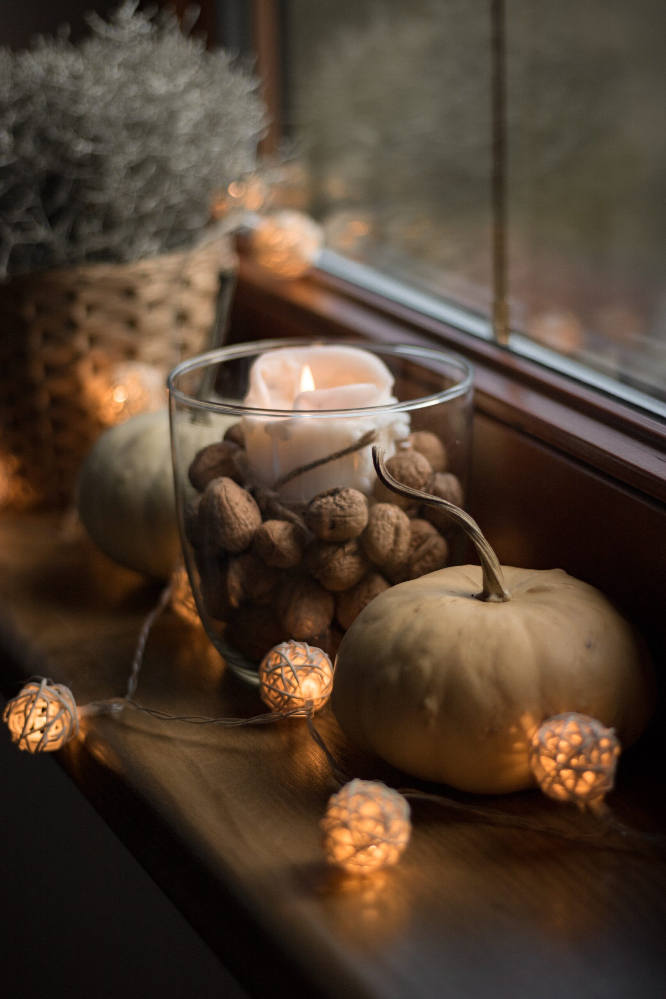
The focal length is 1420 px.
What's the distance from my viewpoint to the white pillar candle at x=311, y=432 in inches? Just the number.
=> 27.1
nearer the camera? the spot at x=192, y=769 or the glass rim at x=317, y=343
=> spot at x=192, y=769
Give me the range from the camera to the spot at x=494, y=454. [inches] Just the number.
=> 31.5
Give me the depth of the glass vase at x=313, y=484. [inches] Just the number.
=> 27.3
